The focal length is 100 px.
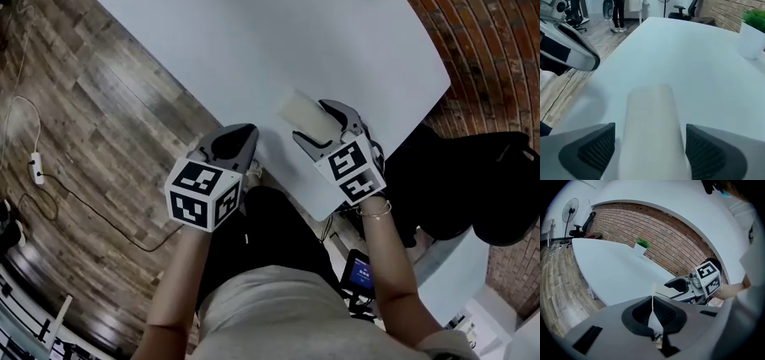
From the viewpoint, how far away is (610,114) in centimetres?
13.5

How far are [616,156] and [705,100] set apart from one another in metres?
0.147

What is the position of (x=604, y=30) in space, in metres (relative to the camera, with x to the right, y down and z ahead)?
(-1.328, -1.629, 2.337)

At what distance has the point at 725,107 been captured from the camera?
151 mm

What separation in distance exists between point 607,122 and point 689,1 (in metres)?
3.324

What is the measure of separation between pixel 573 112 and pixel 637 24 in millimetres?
3231

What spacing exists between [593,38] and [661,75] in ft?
8.488

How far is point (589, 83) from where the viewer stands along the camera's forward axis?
168 mm

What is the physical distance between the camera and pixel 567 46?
90 mm

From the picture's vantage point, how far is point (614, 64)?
205 mm

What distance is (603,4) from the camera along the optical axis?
5.368 ft

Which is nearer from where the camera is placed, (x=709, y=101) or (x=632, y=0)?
(x=709, y=101)

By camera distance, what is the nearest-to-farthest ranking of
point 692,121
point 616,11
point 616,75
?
point 692,121, point 616,75, point 616,11

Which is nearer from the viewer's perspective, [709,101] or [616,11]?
[709,101]

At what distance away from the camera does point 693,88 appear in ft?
0.569

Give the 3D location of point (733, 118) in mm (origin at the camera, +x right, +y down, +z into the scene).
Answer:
(127, 48, 138)

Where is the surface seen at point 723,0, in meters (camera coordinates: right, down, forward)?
(0.876, -1.026, 0.803)

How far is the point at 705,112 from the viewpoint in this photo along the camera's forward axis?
144mm

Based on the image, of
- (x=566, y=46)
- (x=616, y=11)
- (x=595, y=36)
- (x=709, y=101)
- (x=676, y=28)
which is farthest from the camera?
(x=595, y=36)

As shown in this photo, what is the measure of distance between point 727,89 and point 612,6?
2.501 meters

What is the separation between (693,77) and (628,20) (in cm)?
355.9

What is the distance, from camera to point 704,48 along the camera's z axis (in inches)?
10.79

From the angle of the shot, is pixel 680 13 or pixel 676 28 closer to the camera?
pixel 676 28
